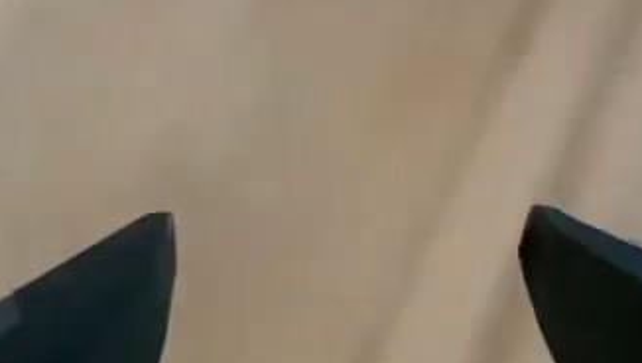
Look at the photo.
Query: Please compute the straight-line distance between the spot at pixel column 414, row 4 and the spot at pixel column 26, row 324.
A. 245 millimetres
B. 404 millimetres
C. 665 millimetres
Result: A
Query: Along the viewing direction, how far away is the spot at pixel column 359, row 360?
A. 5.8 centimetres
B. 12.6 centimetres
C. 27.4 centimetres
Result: C
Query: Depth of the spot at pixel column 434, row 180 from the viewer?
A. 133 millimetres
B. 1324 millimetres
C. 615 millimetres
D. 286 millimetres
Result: D
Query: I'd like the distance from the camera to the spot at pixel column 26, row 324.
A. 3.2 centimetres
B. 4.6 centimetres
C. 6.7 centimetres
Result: C
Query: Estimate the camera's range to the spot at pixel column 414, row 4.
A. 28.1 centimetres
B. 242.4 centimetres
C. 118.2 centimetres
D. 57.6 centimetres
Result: A
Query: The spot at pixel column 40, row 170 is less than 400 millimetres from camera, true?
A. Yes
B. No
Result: A
